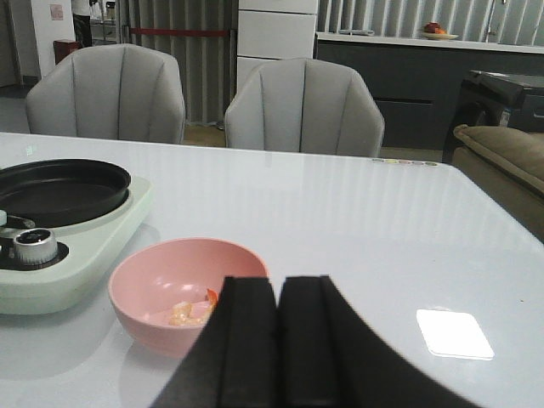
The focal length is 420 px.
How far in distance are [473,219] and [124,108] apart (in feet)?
3.637

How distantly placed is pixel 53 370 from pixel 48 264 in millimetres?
86

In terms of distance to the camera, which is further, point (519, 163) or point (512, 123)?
point (512, 123)

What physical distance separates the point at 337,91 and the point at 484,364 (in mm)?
1039

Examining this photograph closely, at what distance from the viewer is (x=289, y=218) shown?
0.618 meters

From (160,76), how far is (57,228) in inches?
38.41

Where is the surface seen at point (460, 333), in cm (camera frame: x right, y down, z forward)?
(18.5, 13.5, 40.9)

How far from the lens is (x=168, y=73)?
4.266 ft

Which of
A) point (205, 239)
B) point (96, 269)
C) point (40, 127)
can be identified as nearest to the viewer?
point (96, 269)

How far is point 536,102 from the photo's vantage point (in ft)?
5.699

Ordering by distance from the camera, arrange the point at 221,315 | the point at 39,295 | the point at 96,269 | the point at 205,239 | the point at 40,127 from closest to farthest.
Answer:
the point at 221,315
the point at 39,295
the point at 96,269
the point at 205,239
the point at 40,127

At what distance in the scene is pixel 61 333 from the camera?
37.4 centimetres

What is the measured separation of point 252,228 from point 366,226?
0.168m

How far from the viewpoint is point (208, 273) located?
1.372 ft

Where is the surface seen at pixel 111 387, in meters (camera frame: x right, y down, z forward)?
(-0.122, 0.149, 0.326)

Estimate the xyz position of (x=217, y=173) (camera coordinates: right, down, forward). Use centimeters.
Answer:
(-9.7, -3.8, 77.7)

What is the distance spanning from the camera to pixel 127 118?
1371 mm

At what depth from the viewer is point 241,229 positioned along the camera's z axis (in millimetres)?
578

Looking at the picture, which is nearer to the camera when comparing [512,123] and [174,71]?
[174,71]

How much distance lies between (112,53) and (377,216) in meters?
1.080

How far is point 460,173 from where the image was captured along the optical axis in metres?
0.873

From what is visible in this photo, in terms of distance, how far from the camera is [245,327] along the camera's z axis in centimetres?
8.9

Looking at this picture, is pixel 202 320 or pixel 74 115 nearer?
pixel 202 320
